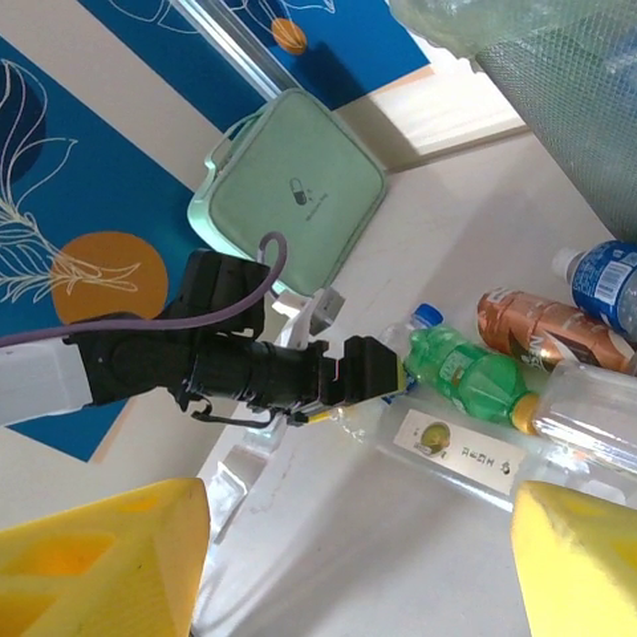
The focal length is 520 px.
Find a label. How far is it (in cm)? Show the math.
Pixel: (486, 461)
Edges: (450, 470), (467, 428)
Size in pixels = sqrt((467 - 450)**2 + (470 - 428)**2) = 45 px
Actual size ~ 3.4 cm
Depth = focal length * actual size / size in pixels = 520 * 3.4 / 45 = 39.3 cm
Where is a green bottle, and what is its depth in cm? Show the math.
Pixel: (481, 381)
Edges: (456, 405), (485, 350)
Size in pixels = sqrt((485 - 456)**2 + (405 - 350)**2) = 62 px
Actual size ~ 5.0 cm
Depth = focal length * actual size / size in pixels = 520 * 5.0 / 62 = 41.9 cm
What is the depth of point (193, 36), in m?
0.789
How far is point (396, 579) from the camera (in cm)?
43.2
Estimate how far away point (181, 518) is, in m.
0.081
